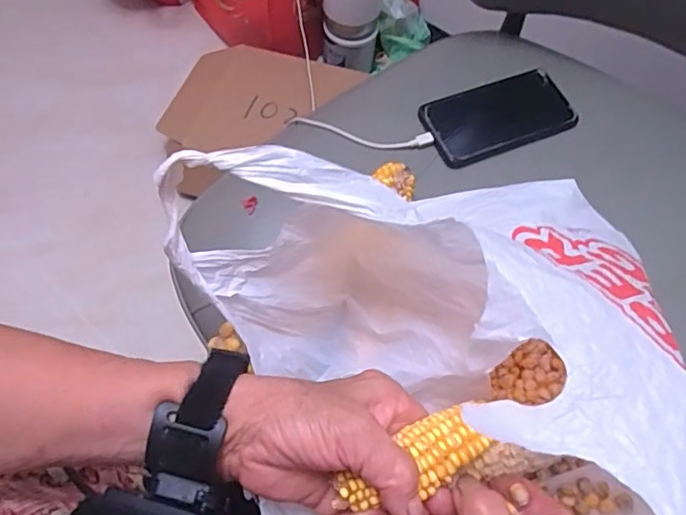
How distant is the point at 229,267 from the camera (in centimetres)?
33.8

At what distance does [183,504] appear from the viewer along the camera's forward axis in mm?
286

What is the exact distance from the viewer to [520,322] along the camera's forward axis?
0.24 metres

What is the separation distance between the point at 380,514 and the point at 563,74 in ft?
1.46

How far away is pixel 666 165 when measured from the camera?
1.663 ft

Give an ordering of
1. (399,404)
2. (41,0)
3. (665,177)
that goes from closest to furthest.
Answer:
(399,404)
(665,177)
(41,0)

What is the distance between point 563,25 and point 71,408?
53.6cm

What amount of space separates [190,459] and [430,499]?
12.0 cm

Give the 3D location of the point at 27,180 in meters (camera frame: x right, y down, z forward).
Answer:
(-0.569, -0.138, 1.008)

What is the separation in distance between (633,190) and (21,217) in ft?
3.17

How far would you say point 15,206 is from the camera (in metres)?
1.00

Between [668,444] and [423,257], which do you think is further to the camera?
[423,257]

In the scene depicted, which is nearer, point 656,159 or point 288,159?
point 288,159

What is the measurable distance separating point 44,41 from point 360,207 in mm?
1300

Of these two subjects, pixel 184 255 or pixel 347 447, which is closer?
pixel 347 447

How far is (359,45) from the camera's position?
102.3 centimetres

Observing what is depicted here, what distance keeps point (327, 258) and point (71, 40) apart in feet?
3.89

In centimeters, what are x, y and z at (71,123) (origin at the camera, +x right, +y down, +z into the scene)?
(-55.6, -27.4, 114.0)

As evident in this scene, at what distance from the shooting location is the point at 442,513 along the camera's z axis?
29.2 cm

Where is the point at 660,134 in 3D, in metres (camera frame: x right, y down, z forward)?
(0.292, -0.114, 0.525)

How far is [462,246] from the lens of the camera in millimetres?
281

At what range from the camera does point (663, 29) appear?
1.673ft

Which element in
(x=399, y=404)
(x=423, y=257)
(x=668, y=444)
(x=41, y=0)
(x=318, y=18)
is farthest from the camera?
(x=41, y=0)
